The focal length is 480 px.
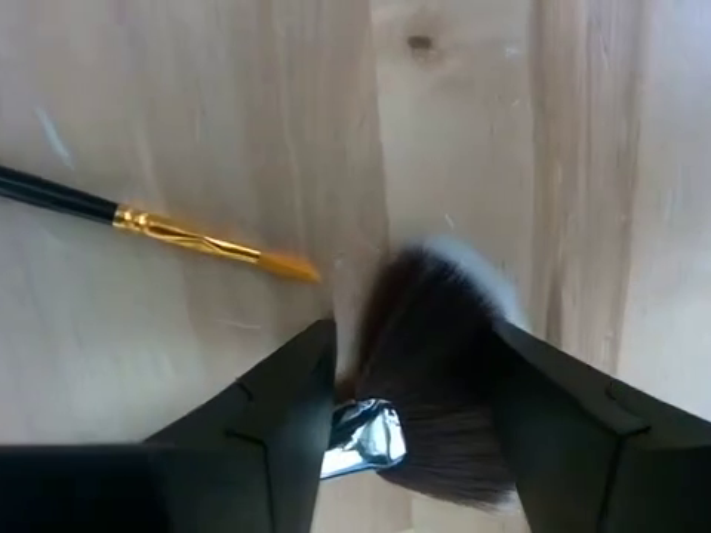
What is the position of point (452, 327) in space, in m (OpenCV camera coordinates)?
(0.021, 0.013, 0.103)

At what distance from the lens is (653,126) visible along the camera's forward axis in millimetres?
101

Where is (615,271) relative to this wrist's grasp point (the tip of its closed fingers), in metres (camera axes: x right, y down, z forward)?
(0.048, -0.017, 0.003)

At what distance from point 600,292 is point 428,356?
0.151ft

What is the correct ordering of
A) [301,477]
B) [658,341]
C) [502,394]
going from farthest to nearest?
1. [658,341]
2. [502,394]
3. [301,477]

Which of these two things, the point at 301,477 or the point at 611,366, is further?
the point at 611,366

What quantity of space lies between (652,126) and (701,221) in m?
0.029

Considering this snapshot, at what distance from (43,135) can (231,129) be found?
1.24 inches

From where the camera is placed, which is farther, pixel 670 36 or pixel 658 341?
pixel 658 341

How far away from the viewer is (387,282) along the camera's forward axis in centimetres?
10.3

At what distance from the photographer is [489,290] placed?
4.24 inches

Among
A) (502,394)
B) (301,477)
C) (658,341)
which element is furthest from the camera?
(658,341)

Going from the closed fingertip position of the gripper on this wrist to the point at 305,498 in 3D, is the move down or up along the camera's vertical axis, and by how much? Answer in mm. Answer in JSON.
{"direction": "down", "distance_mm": 20}

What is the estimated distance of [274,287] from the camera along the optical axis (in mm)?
100

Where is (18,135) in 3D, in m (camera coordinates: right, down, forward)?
(-0.057, -0.022, 0.083)

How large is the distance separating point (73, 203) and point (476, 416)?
9.1 cm

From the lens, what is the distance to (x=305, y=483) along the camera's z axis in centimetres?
7.9

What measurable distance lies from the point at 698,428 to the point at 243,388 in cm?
6.3

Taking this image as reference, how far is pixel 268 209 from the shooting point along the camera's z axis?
3.69 inches

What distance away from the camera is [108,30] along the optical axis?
3.14 inches

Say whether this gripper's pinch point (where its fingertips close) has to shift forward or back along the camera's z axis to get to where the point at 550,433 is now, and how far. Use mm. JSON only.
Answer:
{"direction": "back", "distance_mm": 30}

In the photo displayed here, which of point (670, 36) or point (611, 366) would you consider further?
point (611, 366)

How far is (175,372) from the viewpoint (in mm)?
103

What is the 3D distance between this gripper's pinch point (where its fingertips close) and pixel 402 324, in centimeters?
1.0

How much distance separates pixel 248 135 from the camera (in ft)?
0.291

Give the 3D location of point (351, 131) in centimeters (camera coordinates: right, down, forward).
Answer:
(-0.1, -2.6, 9.1)
